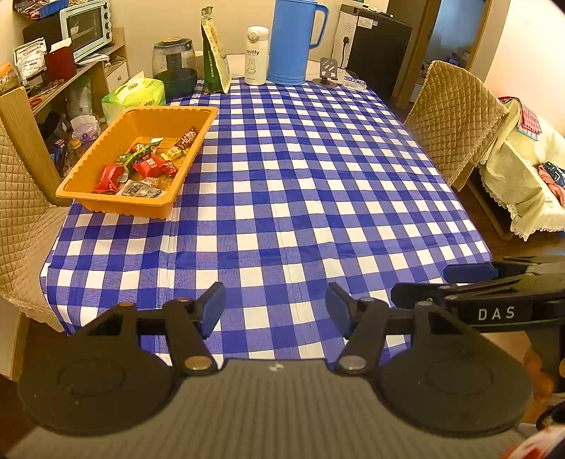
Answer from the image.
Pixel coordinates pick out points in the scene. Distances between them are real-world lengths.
Measure the straight-line distance from the spot at pixel 406,228 to the spot at pixel 176,85. Round it. Tell me briefly.
I'd say 64 cm.
Give me the depth of the spot at pixel 219,377. Round it. Tell me briefly.
Somewhere near 5 cm.
How far does the spot at pixel 302,284 lie from the point of view of this shot? Round it. Tell me briefly.
About 33 cm from the camera.
Along the camera's depth axis, how much farther is the spot at pixel 334,29 than the spot at pixel 352,27? Round it. Tell me briefly.
23 cm more distance.
what depth is the spot at pixel 406,228 at
Round it. Tell me briefly.
Roughly 41 cm from the viewpoint.
Quick check: how far is the spot at pixel 219,377 from the spot at pixel 372,62? Round it. Tell me briefly.
Best guess: 139 cm.
Report the depth value at the spot at pixel 372,62. Round it. Tell me briefly.
Depth: 105 cm.
